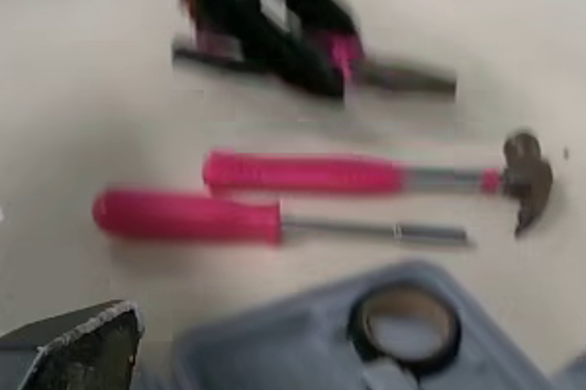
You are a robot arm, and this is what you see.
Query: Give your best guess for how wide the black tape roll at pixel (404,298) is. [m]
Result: 0.045 m
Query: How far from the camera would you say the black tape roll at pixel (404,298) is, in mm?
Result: 317 mm
